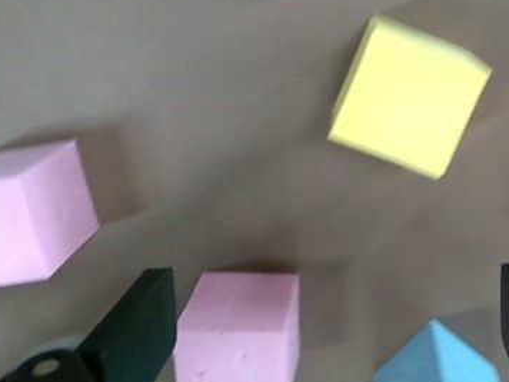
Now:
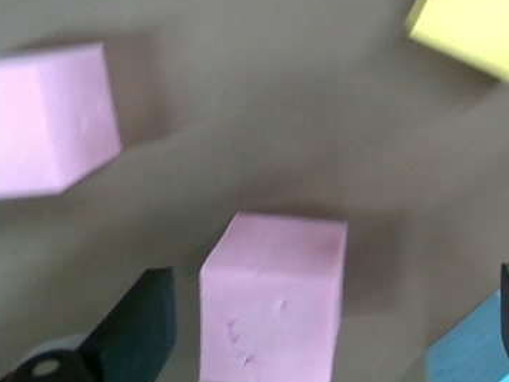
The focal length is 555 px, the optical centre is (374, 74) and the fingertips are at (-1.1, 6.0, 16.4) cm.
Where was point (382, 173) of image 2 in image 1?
[325, 231]
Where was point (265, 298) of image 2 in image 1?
[228, 351]
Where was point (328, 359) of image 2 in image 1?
out of view
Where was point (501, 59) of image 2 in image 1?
[404, 154]
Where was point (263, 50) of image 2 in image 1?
[214, 138]
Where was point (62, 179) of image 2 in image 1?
[49, 266]
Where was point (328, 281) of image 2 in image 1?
[279, 333]
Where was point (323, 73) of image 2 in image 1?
[267, 155]
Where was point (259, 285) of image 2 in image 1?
[222, 341]
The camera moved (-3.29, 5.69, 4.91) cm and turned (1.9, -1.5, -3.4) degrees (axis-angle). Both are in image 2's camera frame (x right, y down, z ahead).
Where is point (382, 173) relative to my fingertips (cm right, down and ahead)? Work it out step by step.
In image 1: (325, 231)
Lens distortion: small
Corrected for the turn = (325, 231) rotated by (-1.9, 1.5, 3.4) degrees = (329, 248)
Disparity in y = 248 - 173 = 75 px
Pixels from centre = 248 - 74 = 174 px
Depth = (focal length · move down - pixels from centre · move ahead) / disparity = (555 · 5.69 - 174 · 4.91) / 75 = (3157.95 - 854.34) / 75 = 2303.61 / 75 = 30.7 cm
Right of the camera = (x - centre x) · depth / focal length = (382 - 374) · 30.7 / 555 = 0.4 cm
Down from the camera = (y - centre y) · depth / focal length = (173 - 74) · 30.7 / 555 = 5.5 cm
Offset = (right, down, depth) - fingertips = (0.4, 5.5, 30.7) - (-1.1, 6.0, 16.4) = (1.5, -0.5, 14.3) cm
Between the fingers? no
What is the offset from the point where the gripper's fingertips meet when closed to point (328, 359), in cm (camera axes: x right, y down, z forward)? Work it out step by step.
In image 1: out of view, so can't triangulate
Depth by eye ≈ 25.8 cm
Right of the camera ≈ -2.2 cm
Down from the camera ≈ 13.4 cm
Offset = (right, down, depth) - fingertips = (-2.2, 13.4, 25.8) - (-1.1, 6.0, 16.4) = (-1.1, 7.4, 9.4) cm
Between the fingers? no
